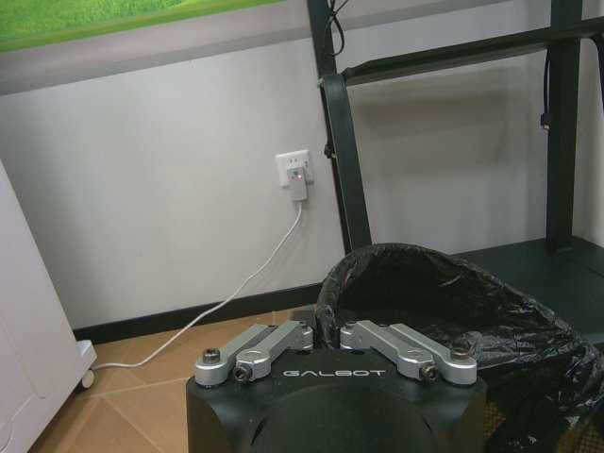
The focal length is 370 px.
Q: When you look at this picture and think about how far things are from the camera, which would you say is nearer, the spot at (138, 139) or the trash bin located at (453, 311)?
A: The trash bin located at (453, 311).
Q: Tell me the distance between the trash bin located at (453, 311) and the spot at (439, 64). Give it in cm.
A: Roughly 58.4 cm.
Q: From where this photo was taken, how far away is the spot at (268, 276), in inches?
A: Roughly 41.1 in.
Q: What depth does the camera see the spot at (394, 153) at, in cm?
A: Roughly 96.8 cm.
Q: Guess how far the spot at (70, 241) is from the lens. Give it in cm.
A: Roughly 97.3 cm.
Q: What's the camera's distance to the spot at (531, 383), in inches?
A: Roughly 10.3 in.
